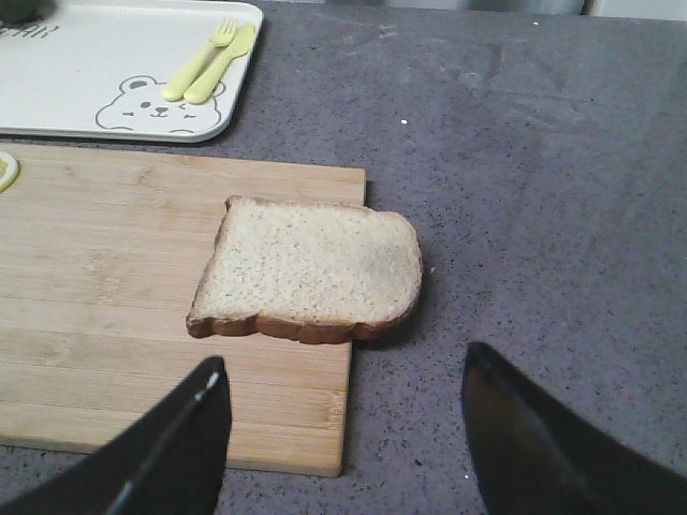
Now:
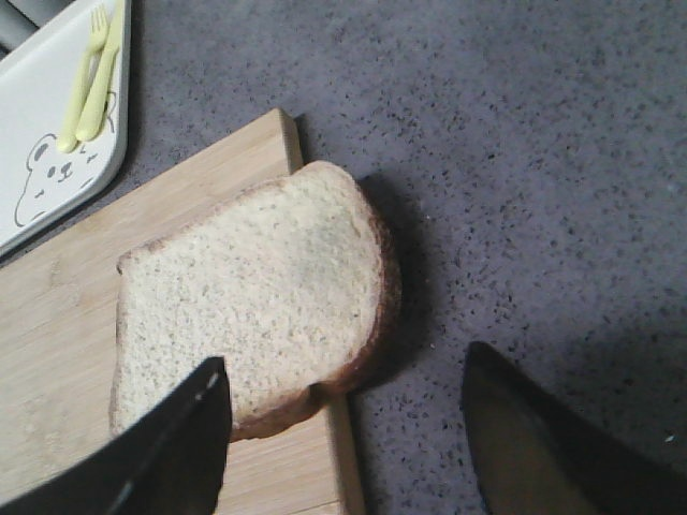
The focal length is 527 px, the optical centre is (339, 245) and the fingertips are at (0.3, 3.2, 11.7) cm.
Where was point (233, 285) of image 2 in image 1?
[318, 251]
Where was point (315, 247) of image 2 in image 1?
[380, 256]
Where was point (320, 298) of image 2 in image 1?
[376, 283]
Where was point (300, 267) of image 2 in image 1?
[367, 261]
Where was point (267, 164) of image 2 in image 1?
[347, 197]
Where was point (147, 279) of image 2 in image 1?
[251, 218]
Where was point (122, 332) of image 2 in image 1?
[223, 240]
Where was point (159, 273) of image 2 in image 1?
[261, 219]
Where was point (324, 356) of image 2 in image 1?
[371, 312]
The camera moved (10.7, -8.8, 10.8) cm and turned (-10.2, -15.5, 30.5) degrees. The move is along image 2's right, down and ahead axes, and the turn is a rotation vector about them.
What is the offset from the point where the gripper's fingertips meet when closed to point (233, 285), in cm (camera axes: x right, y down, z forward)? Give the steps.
In image 1: (318, 251)
Lens distortion: small
Corrected for the turn = (318, 251) rotated by (10.2, 15.5, -30.5) degrees = (438, 131)
Parallax in x = 438 - 233 = 205 px
Pixels from centre = 438 - 339 = 99 px
Depth = (focal length · move right - pixels from centre · move ahead) / parallax = (527 · 10.7 - 99 · 10.8) / 205 = (5638.9 - 1069.2) / 205 = 4569.7 / 205 = 22.3 cm
Right of the camera = (x - centre x) · depth / focal length = (233 - 339) · 22.3 / 527 = -4.5 cm
Down from the camera = (y - centre y) · depth / focal length = (285 - 245) · 22.3 / 527 = 1.7 cm
From the fingertips = (right, down, depth) - fingertips = (-4.5, 1.7, 22.3) - (0.3, 3.2, 11.7) = (-4.8, -1.5, 10.6) cm
If I closed now, would that point be between the fingertips? no
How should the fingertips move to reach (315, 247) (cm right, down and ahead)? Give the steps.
In image 1: (380, 256)
Lens distortion: small
Corrected for the turn = (380, 256) rotated by (10.2, 15.5, -30.5) degrees = (500, 100)
Parallax in x = 500 - 315 = 185 px
Pixels from centre = 500 - 339 = 161 px
Depth = (focal length · move right - pixels from centre · move ahead) / parallax = (527 · 10.7 - 161 · 10.8) / 185 = (5638.9 - 1738.8) / 185 = 3900.1 / 185 = 21.1 cm
Right of the camera = (x - centre x) · depth / focal length = (315 - 339) · 21.1 / 527 = -1.0 cm
Down from the camera = (y - centre y) · depth / focal length = (247 - 245) · 21.1 / 527 = 0.1 cm
From the fingertips = (right, down, depth) - fingertips = (-1.0, 0.1, 21.1) - (0.3, 3.2, 11.7) = (-1.3, -3.1, 9.4) cm
If I closed now, would that point be between the fingertips? no
